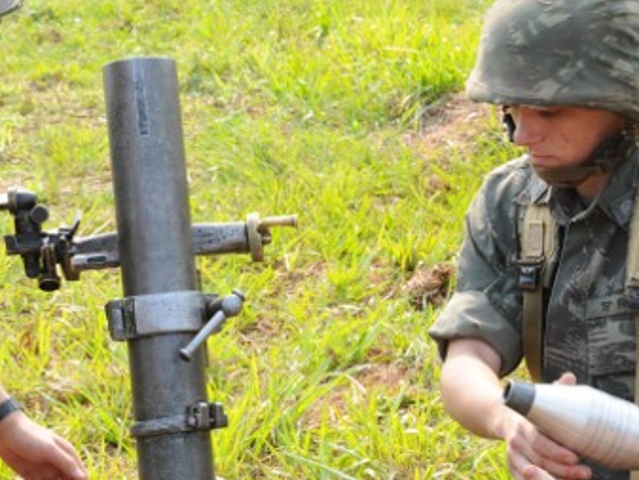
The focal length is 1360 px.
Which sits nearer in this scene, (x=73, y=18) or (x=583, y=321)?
(x=583, y=321)

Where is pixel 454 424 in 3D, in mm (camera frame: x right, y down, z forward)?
(444, 607, 4530)

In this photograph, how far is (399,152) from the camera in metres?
6.39

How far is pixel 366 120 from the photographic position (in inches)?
269

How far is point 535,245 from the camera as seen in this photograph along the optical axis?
321 centimetres

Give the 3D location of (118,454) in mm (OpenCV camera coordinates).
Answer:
(-673, 718, 4555)

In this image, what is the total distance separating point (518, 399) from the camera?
257 centimetres

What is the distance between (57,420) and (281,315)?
40.8 inches

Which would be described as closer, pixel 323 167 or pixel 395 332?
pixel 395 332

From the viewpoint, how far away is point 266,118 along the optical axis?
707cm

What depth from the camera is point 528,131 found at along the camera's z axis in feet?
10.3

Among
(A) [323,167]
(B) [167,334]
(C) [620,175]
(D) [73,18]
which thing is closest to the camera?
(B) [167,334]

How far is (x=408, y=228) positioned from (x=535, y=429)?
3.02 m

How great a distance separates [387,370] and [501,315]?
1.74 meters

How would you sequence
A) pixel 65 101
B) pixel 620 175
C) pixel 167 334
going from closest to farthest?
1. pixel 167 334
2. pixel 620 175
3. pixel 65 101

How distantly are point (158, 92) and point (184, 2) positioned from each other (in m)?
6.72

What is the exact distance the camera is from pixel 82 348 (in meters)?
5.11

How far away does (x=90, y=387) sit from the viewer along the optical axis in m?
4.84

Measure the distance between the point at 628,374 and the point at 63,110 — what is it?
5.10m

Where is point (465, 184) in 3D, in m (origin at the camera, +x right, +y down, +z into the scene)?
(0.64, -0.24, 6.00)

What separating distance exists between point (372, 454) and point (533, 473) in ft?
5.73

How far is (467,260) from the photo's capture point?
333cm
